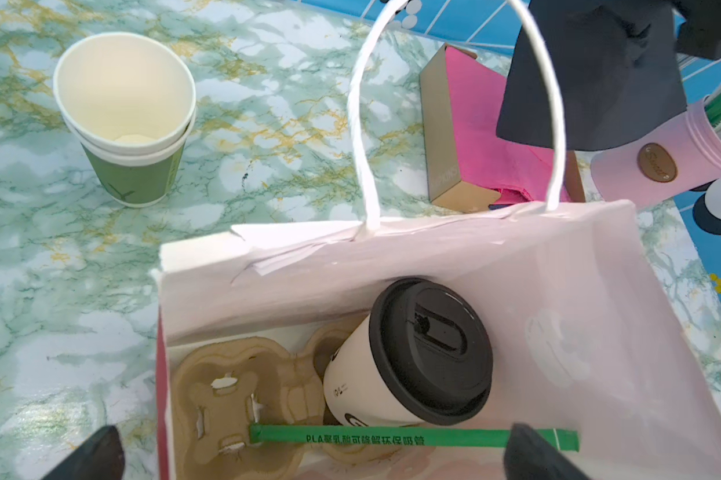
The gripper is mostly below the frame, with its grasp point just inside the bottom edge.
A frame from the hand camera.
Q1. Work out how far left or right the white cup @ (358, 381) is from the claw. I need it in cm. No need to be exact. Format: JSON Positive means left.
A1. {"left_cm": -4}

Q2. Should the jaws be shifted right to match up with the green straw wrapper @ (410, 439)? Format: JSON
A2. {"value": true}

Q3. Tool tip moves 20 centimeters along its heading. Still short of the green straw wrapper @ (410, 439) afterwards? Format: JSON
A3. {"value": false}

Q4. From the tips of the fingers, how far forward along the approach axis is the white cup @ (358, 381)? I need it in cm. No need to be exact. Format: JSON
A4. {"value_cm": 13}

